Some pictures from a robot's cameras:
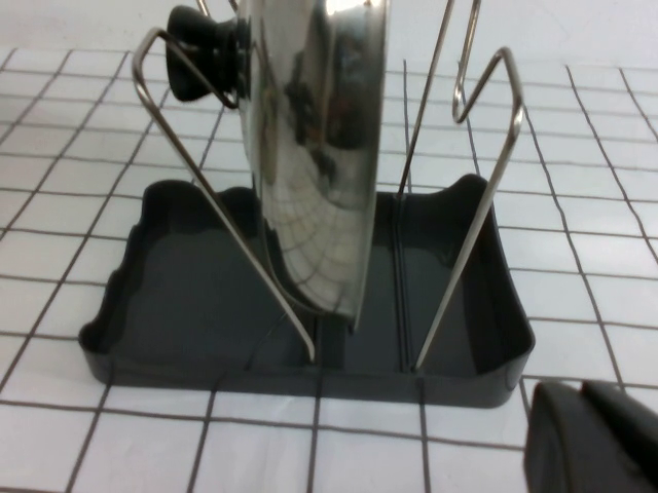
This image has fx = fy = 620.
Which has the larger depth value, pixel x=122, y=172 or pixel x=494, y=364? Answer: pixel x=122, y=172
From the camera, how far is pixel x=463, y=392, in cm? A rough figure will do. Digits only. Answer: 30
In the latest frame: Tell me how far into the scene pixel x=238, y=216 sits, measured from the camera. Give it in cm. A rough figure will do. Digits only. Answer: 41
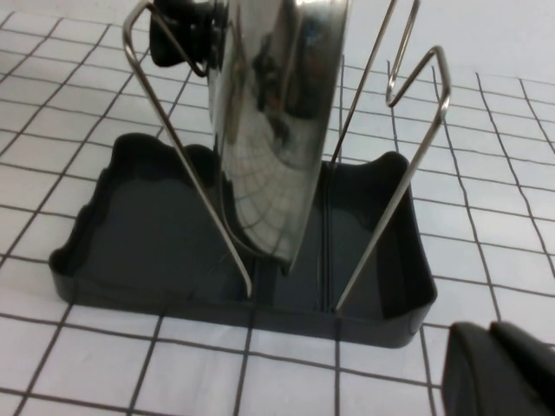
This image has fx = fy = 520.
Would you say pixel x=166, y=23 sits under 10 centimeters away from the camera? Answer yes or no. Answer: no
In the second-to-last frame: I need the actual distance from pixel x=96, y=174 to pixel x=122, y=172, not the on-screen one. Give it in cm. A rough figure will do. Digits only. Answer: 2
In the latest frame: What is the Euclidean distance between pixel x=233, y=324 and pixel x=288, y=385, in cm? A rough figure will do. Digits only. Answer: 5
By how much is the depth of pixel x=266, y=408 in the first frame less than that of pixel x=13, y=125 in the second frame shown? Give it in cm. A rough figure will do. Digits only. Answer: 11
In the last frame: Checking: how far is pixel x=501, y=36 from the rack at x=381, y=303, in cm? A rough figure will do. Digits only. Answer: 40
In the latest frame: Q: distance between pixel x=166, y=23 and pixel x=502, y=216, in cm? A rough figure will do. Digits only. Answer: 30
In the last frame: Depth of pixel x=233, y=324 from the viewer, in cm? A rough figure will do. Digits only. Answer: 30
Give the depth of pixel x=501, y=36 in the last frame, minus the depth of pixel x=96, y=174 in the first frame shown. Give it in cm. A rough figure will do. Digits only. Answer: 15
